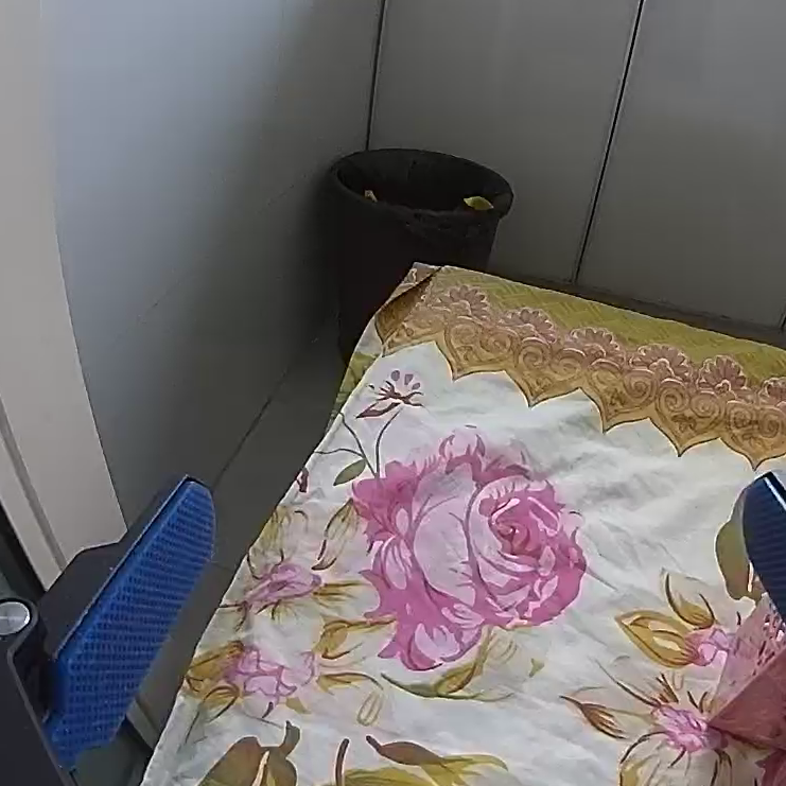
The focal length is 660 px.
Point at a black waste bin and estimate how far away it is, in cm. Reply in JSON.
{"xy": [379, 212], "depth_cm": 80.3}
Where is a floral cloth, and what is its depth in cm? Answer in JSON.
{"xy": [438, 753], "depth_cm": 25.4}
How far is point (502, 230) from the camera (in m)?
1.13
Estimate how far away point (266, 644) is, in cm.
28.8
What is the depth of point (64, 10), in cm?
32.4
